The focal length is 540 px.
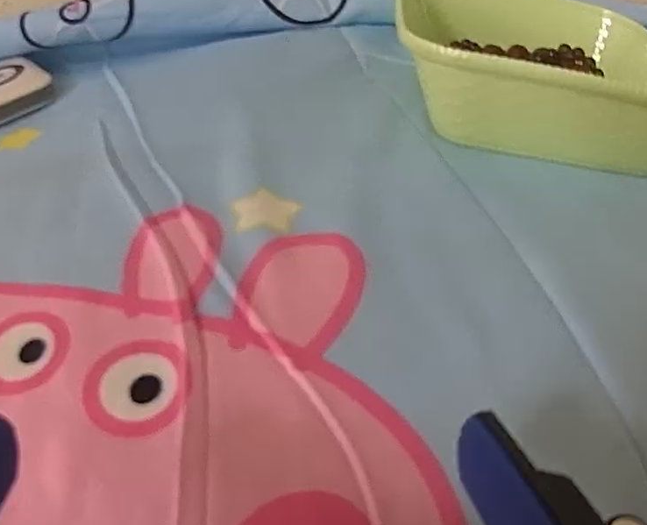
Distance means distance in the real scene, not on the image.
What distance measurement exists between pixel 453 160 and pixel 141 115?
6.42 inches

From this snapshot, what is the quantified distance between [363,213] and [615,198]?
130 mm

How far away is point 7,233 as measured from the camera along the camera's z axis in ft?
0.66

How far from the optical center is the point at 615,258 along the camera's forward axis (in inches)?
8.08

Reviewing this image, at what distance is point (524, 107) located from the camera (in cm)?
23.2

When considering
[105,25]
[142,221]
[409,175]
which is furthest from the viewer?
[105,25]

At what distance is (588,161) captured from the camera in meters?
0.25

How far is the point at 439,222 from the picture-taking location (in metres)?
0.21

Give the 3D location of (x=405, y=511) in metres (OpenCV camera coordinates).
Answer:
(0.023, 0.064, 0.130)

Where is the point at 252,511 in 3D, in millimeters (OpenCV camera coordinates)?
(-17, 64, 128)

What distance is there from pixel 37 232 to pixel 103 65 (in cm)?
17.3

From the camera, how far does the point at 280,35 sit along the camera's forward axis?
13.84 inches

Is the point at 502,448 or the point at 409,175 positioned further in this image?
the point at 409,175

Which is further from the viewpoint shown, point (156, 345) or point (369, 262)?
point (369, 262)

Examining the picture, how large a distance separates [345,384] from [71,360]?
0.09m

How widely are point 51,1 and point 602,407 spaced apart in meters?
0.41

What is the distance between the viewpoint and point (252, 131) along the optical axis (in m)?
0.26

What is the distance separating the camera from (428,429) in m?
0.15

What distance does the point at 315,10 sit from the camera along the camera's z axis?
0.35 m

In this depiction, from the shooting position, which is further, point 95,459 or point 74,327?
point 74,327

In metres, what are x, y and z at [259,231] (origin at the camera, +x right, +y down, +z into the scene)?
(-0.024, -0.012, 0.206)

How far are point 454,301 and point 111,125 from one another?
0.20 meters

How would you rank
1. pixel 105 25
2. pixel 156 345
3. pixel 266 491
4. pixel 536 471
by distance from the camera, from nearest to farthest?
pixel 536 471 < pixel 266 491 < pixel 156 345 < pixel 105 25
